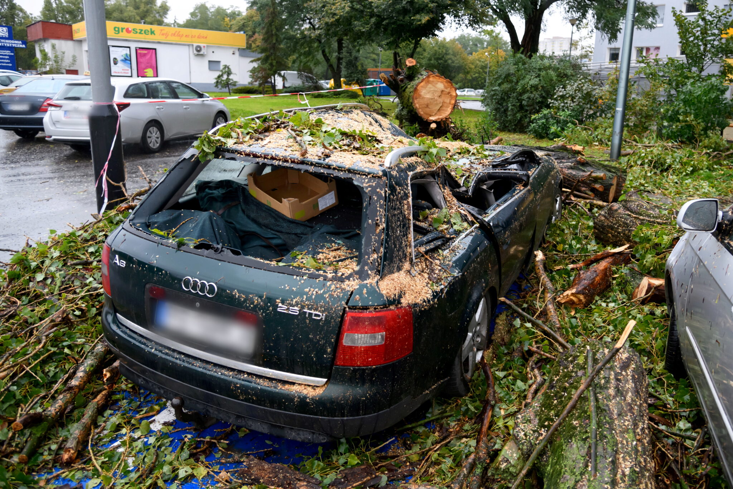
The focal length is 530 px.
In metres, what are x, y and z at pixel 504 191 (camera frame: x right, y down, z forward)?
(1.33, -0.51, 5.12)

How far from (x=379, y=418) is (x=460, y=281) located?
89 centimetres

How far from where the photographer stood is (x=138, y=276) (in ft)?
9.23

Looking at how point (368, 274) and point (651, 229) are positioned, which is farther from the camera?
point (651, 229)

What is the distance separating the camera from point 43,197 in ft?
26.7

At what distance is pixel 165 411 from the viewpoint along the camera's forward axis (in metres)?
3.28

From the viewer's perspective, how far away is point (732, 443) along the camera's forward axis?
2201 millimetres

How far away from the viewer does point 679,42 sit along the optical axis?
1434 centimetres

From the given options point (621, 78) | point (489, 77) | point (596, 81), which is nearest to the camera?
point (621, 78)

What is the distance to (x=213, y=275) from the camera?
8.54 feet

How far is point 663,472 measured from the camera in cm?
277

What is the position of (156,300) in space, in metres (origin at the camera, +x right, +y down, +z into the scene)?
(-1.09, 0.29, 2.76)

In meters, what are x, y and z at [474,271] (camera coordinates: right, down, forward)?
(0.65, 0.16, 3.19)

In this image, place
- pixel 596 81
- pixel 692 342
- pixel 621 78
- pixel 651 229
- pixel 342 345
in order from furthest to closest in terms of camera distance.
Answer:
pixel 596 81 → pixel 621 78 → pixel 651 229 → pixel 692 342 → pixel 342 345

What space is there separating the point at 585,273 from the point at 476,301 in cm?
219

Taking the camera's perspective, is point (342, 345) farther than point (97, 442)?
No

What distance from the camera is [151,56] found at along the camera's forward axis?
4734 centimetres

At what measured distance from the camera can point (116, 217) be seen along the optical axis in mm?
5207

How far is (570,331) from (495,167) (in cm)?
196

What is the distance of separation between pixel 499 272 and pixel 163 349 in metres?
2.24

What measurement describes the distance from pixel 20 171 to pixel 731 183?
12975 mm

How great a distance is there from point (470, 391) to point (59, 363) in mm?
2756

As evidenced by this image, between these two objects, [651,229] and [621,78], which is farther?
[621,78]
